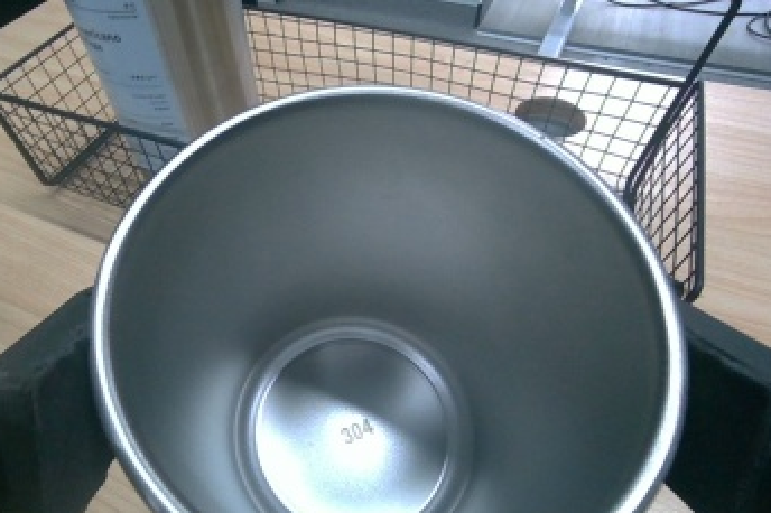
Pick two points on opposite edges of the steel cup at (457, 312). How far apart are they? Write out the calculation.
Real size: about 7.9 cm
Edge pixels: (90, 312), (680, 312)
Size in the image = 680 - 90 = 590 px
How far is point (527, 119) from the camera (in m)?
0.359
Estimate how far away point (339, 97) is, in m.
0.081
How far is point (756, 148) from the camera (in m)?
0.325
